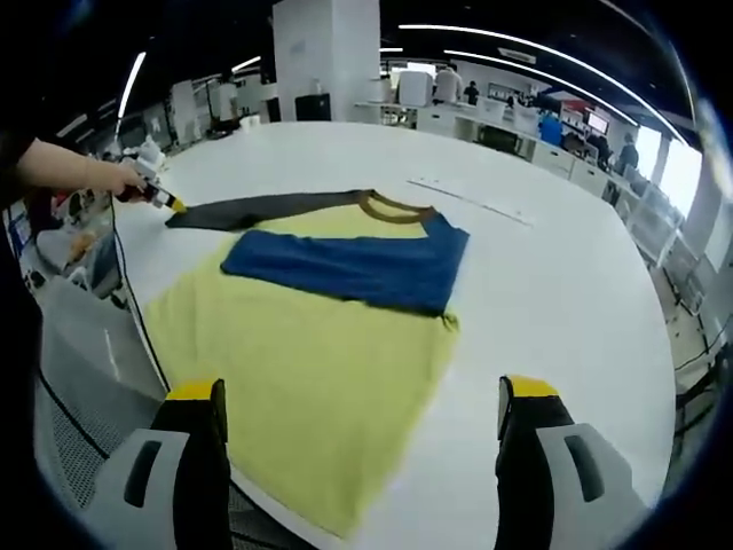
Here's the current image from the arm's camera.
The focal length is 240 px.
- Of the point at (x=546, y=256) and the point at (x=348, y=156), which is a longer way from the camera?
= point at (x=348, y=156)
- the camera and the point at (x=269, y=370) less than 50 cm apart?
= yes
- Does the camera see the point at (x=426, y=128) at a greater distance than the point at (x=252, y=86)?
= no
- Which one is closer to the lens, the point at (x=269, y=414) or the point at (x=442, y=237), in this image?
= point at (x=269, y=414)
- Find the distance between the point at (x=442, y=237) and the point at (x=269, y=414). In centimetres, please.
= 31.9
- How far are the point at (x=546, y=256) and the point at (x=252, y=86) from each other? In centimetres, please.
= 589.1
